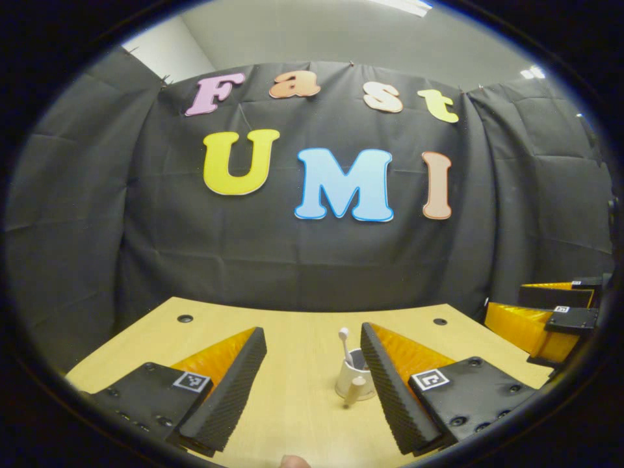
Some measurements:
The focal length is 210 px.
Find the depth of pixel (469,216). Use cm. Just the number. 70.5
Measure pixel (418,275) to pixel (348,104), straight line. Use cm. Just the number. 79.8
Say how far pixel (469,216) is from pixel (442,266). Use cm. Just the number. 27.6
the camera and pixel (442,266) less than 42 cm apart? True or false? False
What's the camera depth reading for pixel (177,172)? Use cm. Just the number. 65.9
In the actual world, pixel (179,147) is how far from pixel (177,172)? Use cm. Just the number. 12.4
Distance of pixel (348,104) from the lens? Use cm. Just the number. 65.3
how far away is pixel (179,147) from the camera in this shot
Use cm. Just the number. 64.9
